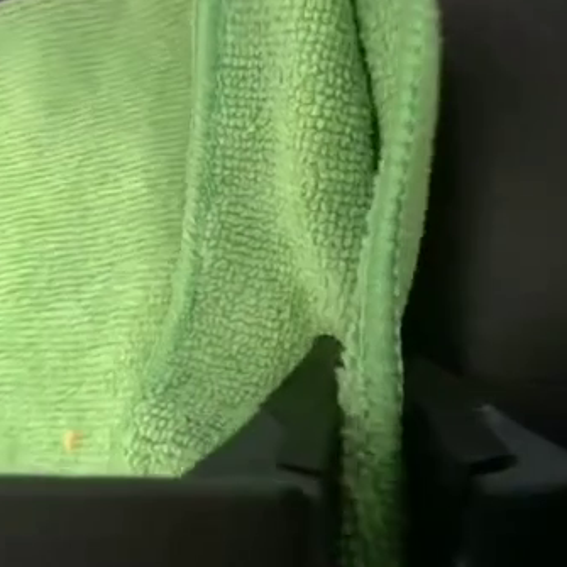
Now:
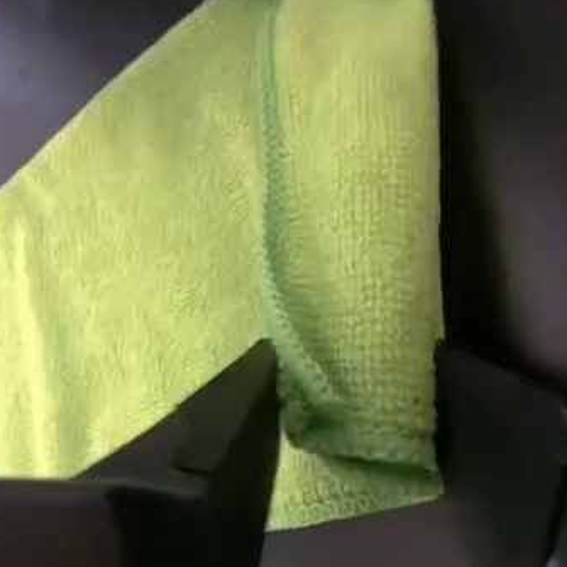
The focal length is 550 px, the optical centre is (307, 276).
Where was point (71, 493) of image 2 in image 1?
on the gripper
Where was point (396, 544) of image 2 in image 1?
out of view
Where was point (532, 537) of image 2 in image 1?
on the gripper
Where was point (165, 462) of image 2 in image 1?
on the gripper
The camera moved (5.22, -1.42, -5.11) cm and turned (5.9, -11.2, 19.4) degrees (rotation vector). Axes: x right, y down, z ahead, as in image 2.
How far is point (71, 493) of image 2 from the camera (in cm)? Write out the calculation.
In image 1: it moves with the camera, so can't triangulate
Estimated depth ~ 3.7 cm
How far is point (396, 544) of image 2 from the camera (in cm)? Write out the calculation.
In image 1: out of view, so can't triangulate
Estimated depth ~ 12.1 cm
